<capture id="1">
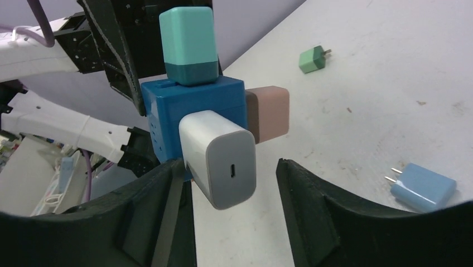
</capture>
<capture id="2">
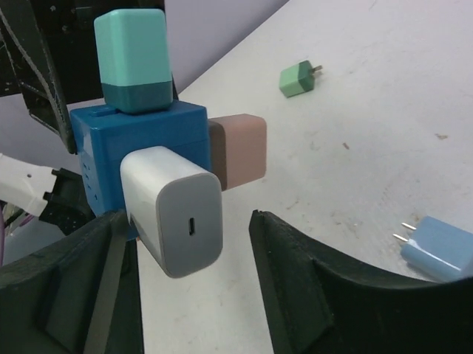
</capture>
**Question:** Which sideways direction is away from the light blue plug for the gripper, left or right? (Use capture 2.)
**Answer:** left

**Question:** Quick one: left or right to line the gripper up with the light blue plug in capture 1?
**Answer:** right

